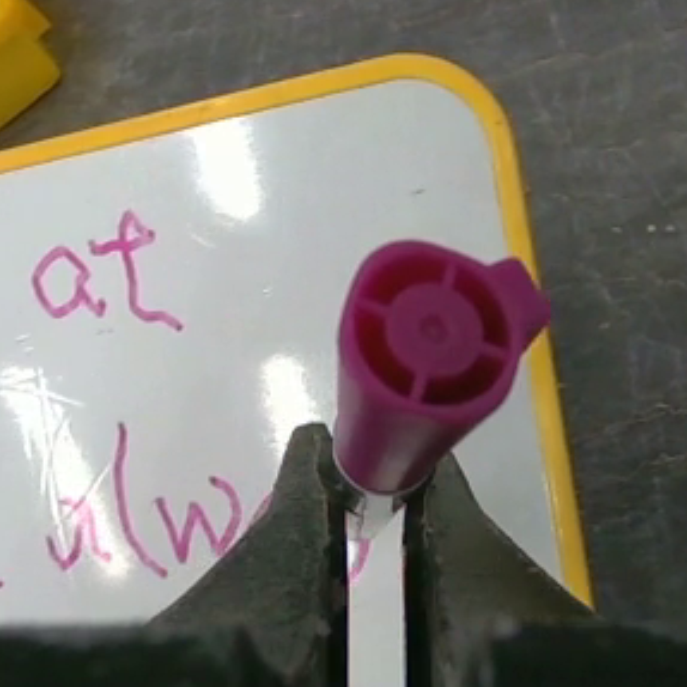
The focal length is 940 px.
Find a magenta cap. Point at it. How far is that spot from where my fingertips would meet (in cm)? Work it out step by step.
Where the fingertips would meet: at (379, 454), depth ≈ 14.9 cm
Magenta cap: at (436, 326), depth ≈ 6.4 cm
Ahead = object depth − fingertip depth = 6.4 − 14.9 = -8.5 cm
Right of the fingertips ≈ 0.5 cm
Down from the fingertips ≈ -1.9 cm
Straight-line distance = √(ahead² + right² + down²) = √((-8.5)² + 0.5² + (-1.9)²) = 8.7 cm
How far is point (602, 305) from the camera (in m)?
0.368
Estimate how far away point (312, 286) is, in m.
0.232
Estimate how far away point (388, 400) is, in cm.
6.6
